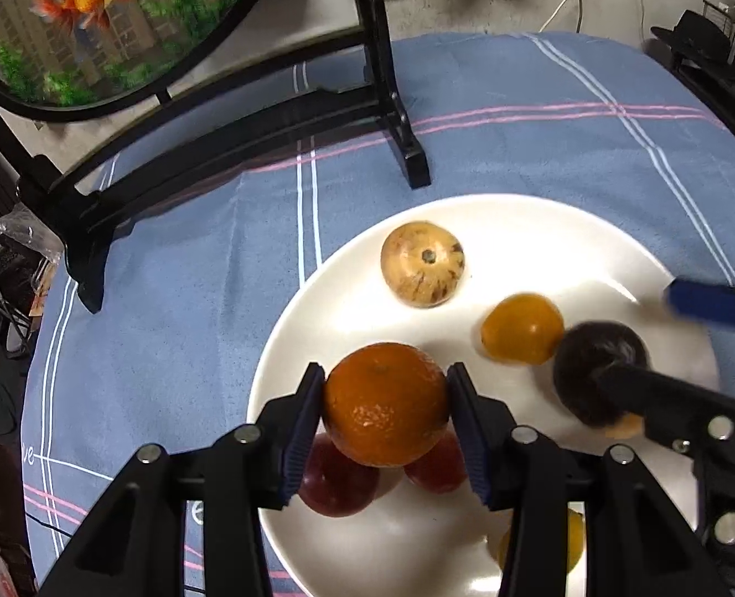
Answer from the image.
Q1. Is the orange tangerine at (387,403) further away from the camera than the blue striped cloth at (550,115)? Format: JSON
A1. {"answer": false}

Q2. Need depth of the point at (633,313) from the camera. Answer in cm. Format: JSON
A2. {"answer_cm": 15}

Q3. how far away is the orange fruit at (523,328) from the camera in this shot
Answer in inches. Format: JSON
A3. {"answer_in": 6}

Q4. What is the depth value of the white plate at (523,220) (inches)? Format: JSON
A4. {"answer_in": 7}

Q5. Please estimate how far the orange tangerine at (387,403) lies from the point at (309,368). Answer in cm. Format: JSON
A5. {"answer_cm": 3}

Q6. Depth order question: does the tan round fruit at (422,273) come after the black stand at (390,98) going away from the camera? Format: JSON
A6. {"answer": false}

